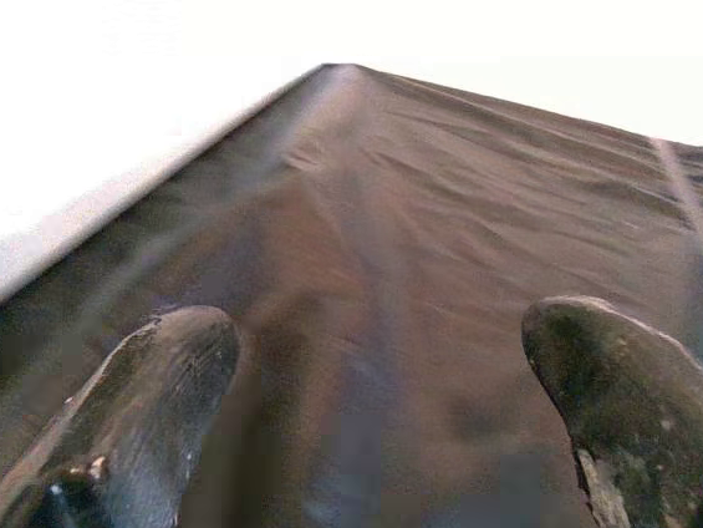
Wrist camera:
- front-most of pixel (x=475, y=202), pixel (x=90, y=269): pixel (x=90, y=269)
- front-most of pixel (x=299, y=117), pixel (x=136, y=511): pixel (x=136, y=511)
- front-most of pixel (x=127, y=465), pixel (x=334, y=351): pixel (x=127, y=465)
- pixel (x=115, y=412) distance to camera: 0.062 metres
